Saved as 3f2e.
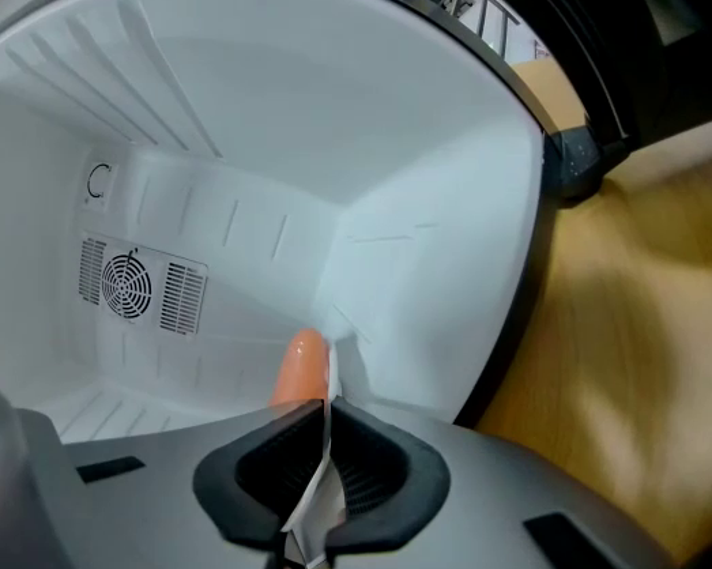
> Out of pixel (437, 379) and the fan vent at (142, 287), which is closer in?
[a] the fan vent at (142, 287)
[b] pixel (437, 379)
[b] pixel (437, 379)
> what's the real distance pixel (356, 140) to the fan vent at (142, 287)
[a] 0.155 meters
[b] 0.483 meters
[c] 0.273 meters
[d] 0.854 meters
[c] 0.273 meters
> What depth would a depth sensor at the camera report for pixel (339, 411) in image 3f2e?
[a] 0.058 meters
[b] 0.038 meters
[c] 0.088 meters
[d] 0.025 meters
[c] 0.088 meters
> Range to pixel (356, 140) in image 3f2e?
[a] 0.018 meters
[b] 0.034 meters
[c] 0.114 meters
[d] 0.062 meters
[c] 0.114 meters
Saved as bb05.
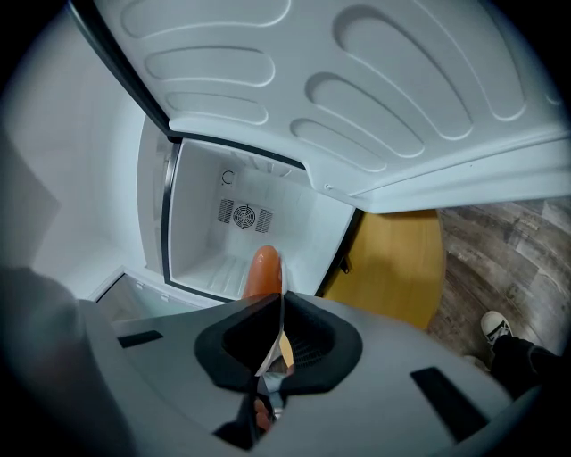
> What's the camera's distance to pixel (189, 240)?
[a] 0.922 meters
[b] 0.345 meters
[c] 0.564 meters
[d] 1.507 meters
[b] 0.345 meters
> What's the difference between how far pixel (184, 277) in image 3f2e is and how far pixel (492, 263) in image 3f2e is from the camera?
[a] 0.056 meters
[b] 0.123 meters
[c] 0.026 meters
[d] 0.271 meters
[b] 0.123 meters
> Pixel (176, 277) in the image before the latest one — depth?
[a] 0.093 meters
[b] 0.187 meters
[b] 0.187 meters
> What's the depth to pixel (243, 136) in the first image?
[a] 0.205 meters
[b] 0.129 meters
[b] 0.129 meters
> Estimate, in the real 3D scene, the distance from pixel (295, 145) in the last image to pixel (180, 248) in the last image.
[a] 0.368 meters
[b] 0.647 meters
[a] 0.368 meters
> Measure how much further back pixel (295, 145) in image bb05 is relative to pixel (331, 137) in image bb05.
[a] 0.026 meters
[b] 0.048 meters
[a] 0.026 meters
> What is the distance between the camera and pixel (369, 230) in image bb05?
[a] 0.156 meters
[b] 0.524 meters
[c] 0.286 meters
[c] 0.286 meters
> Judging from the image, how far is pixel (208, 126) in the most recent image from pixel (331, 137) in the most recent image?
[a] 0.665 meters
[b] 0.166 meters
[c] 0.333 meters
[b] 0.166 meters
